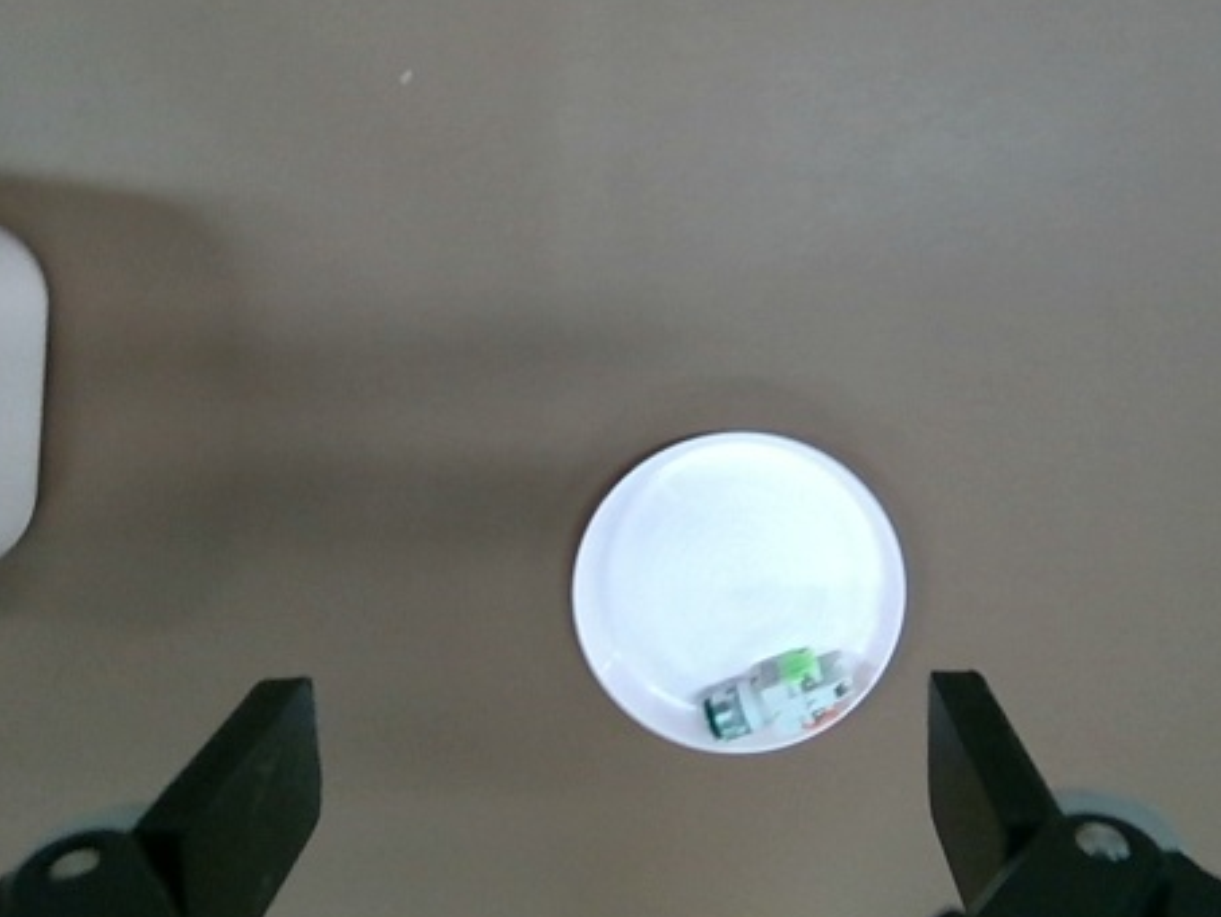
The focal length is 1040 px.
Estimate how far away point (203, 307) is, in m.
0.582
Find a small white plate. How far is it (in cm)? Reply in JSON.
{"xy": [735, 552], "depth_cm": 59.1}
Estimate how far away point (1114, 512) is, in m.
0.590
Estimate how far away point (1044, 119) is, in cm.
57.0
